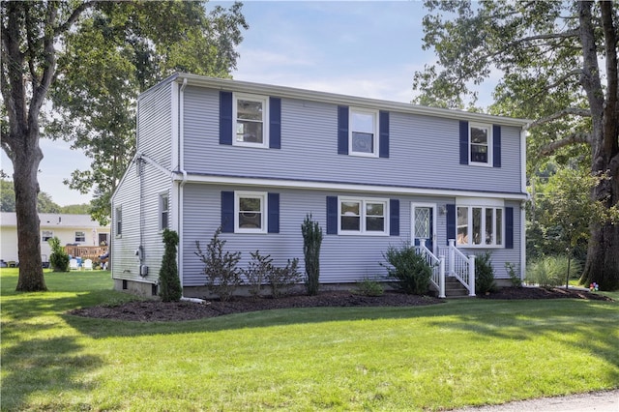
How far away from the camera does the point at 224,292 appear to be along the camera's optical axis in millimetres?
14023

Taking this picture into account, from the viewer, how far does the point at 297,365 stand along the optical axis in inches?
280

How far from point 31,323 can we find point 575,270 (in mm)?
18150

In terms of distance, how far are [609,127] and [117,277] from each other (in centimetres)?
1685

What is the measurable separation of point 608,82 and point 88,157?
25379 mm

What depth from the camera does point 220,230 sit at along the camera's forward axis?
47.7 feet

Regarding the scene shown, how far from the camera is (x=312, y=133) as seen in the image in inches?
644

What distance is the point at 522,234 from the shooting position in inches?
770

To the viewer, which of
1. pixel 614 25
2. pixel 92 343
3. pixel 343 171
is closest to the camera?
pixel 92 343

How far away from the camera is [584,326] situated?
10242mm

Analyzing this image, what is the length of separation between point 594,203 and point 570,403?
11024 mm

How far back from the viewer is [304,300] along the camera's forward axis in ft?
45.6

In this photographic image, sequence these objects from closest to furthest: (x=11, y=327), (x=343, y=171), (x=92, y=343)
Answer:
1. (x=92, y=343)
2. (x=11, y=327)
3. (x=343, y=171)

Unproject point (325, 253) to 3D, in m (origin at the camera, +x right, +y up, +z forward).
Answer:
(0.44, -1.32, 16.31)

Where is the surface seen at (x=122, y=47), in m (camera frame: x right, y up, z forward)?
(-7.55, 6.38, 23.80)

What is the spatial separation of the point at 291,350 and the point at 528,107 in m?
19.4

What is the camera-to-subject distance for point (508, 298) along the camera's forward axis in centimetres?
1585

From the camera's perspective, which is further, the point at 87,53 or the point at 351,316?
the point at 87,53

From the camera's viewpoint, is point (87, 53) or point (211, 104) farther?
point (87, 53)

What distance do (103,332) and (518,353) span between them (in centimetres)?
635

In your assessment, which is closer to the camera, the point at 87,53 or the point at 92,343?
the point at 92,343

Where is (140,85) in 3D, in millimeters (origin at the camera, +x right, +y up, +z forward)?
(-7351, 5245, 25688)

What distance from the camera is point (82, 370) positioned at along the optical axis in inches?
269
